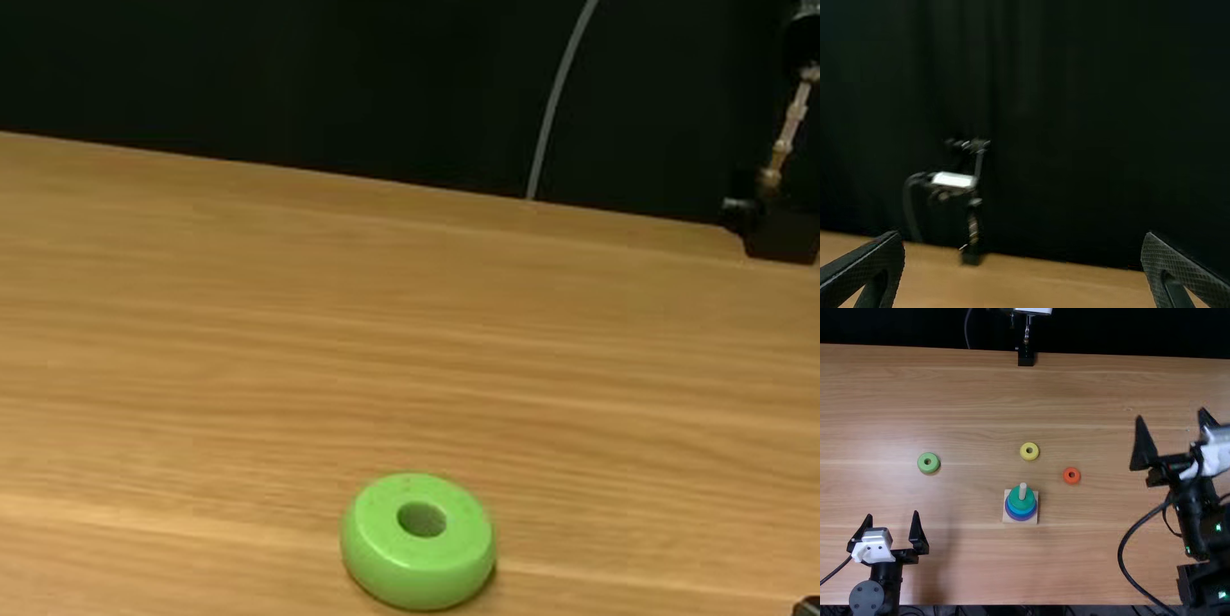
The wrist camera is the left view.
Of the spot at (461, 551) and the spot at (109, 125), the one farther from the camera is the spot at (109, 125).
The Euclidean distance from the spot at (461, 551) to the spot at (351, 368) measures 13.6 cm.
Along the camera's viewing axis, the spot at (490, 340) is 44.8 cm out.
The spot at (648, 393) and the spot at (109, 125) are 48.8 cm apart.
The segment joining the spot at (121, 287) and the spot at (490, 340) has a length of 18.7 cm.
